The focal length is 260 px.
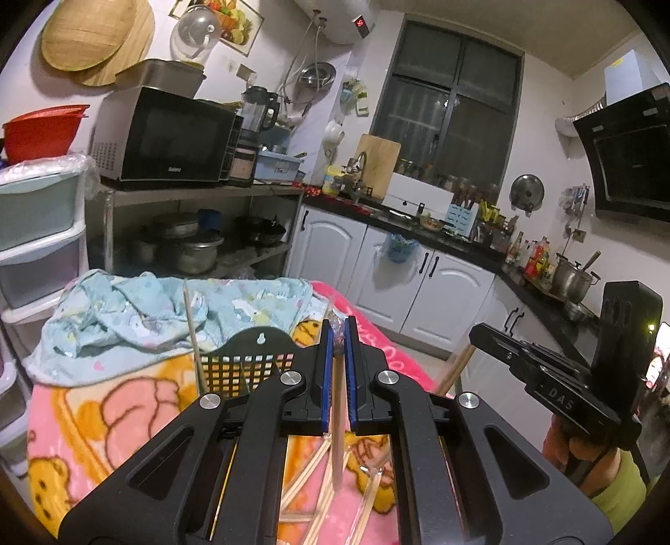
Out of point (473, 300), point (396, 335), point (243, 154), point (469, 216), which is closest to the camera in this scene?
point (243, 154)

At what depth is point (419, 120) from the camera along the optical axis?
1.856m

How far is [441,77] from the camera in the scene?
5.386ft

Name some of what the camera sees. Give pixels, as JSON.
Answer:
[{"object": "chopstick", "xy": [338, 437]}]

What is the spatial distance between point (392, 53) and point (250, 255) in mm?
1989

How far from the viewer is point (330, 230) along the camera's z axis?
1542 mm

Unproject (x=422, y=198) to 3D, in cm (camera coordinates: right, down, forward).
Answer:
(67.0, -52.7, 184.3)

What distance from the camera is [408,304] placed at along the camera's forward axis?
1.520m

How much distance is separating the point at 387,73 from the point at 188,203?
181.8 centimetres

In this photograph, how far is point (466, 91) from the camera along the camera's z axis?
160.7 centimetres

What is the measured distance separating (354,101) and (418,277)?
145.5 cm

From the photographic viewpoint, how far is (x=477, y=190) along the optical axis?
1.710m

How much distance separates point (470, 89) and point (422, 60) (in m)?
0.493

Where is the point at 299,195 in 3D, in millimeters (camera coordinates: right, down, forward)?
(-209, -428, 1495)

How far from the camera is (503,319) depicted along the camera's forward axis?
1052 millimetres

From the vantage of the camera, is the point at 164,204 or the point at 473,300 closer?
the point at 164,204

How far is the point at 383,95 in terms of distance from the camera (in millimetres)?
1770

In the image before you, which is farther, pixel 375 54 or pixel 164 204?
pixel 375 54
